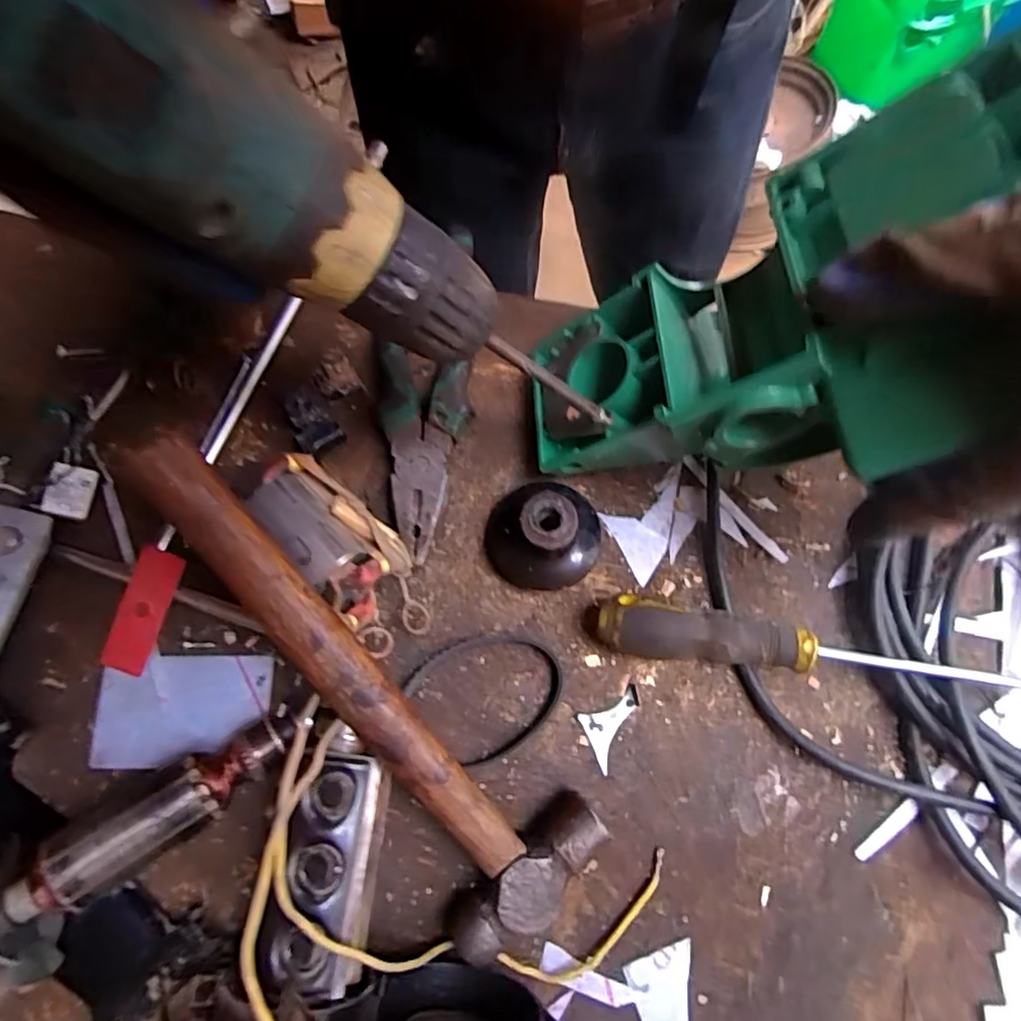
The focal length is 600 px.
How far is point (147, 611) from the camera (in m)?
0.289
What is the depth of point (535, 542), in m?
0.267
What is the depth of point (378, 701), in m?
0.229
